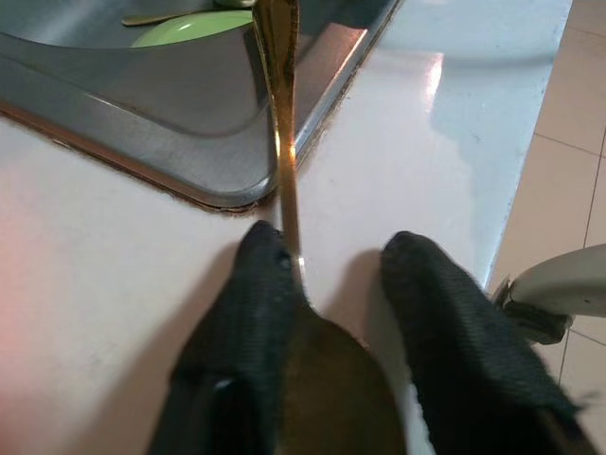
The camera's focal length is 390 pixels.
**Question:** Of the spot at (x=409, y=247) and the spot at (x=496, y=195), which one is farther from the camera?
A. the spot at (x=496, y=195)
B. the spot at (x=409, y=247)
**Answer:** A

**Question:** camera to the spot at (x=347, y=316) distance pls
A. 41.7 centimeters
B. 20.9 centimeters
C. 83.1 centimeters
D. 10.5 centimeters
**Answer:** D

**Question:** How far does the spot at (x=140, y=328) lie from the point of view of this shot?
A. 16.8 centimeters
B. 10.4 centimeters
C. 27.1 centimeters
D. 6.4 centimeters
**Answer:** B

